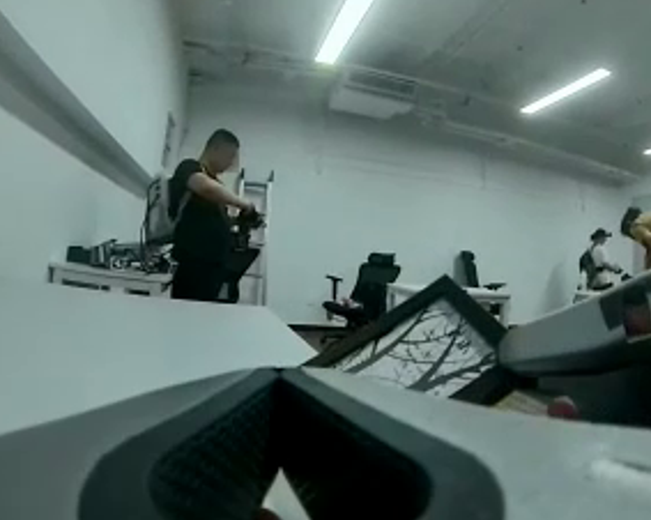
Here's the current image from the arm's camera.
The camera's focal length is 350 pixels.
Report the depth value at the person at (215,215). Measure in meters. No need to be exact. Approximately 1.7 m.
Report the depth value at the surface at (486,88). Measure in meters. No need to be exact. Approximately 4.2 m.
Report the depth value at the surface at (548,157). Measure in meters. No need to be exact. Approximately 5.3 m.
